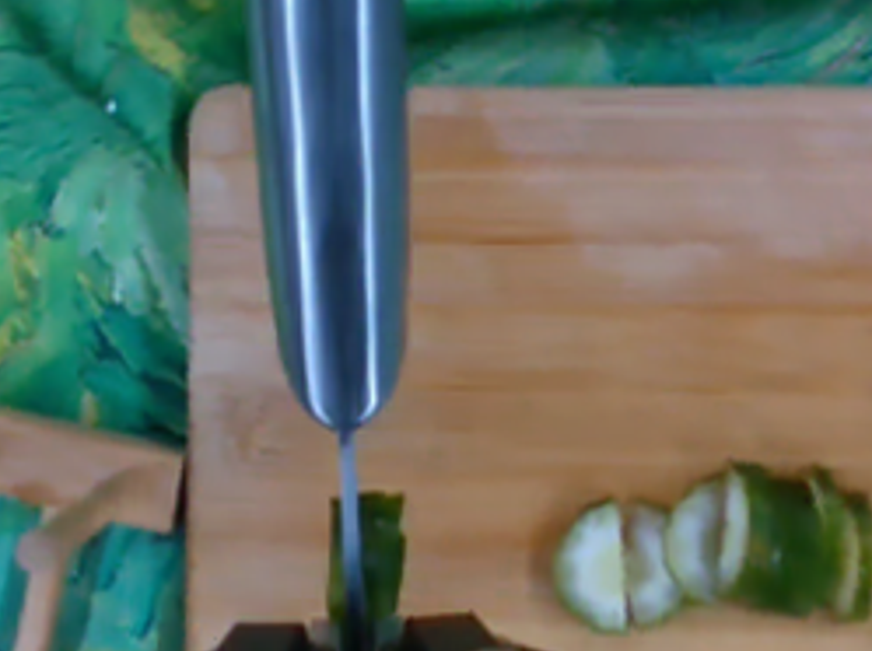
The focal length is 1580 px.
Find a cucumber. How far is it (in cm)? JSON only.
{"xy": [586, 568], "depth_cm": 40.3}
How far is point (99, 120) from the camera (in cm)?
43.1
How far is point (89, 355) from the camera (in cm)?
43.3
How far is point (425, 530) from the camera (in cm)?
41.1
